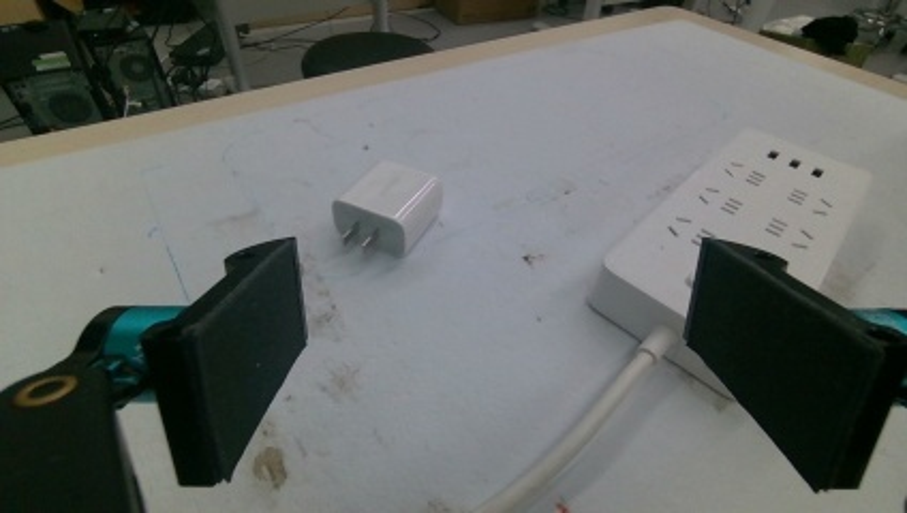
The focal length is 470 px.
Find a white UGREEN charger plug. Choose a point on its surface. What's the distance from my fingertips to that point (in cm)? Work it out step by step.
Where the fingertips would meet: at (493, 287), depth ≈ 11.4 cm
White UGREEN charger plug: at (388, 208), depth ≈ 25.3 cm
Forward = object depth - fingertip depth = 25.3 - 11.4 = 13.9 cm
Right of the fingertips ≈ -4.5 cm
Down from the fingertips ≈ -3.4 cm
Total distance = √(forward² + right² + down²) = √(13.9² + (-4.5)² + (-3.4)²) = 15.0 cm
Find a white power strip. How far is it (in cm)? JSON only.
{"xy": [773, 197], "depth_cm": 27.9}
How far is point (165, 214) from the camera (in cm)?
28.0
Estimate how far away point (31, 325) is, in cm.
21.9
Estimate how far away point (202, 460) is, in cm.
6.6
